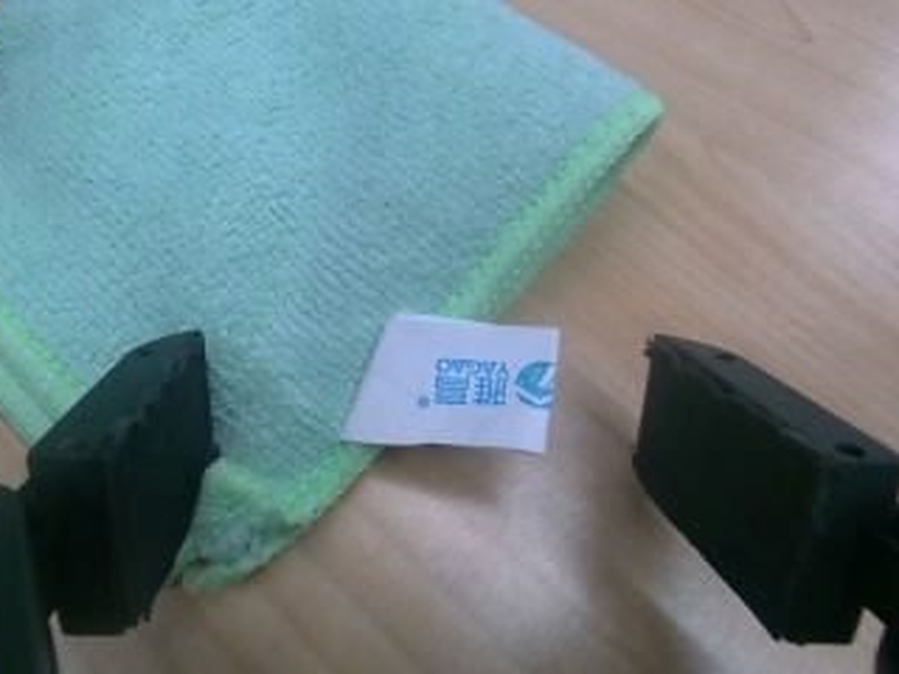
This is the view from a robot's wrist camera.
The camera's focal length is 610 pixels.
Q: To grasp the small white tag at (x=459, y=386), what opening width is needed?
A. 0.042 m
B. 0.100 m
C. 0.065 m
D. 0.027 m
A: D
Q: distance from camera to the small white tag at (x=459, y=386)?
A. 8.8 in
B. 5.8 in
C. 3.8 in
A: C
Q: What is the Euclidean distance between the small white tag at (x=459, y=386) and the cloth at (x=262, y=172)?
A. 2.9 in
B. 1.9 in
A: B
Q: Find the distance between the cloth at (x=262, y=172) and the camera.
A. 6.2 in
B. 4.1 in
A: B
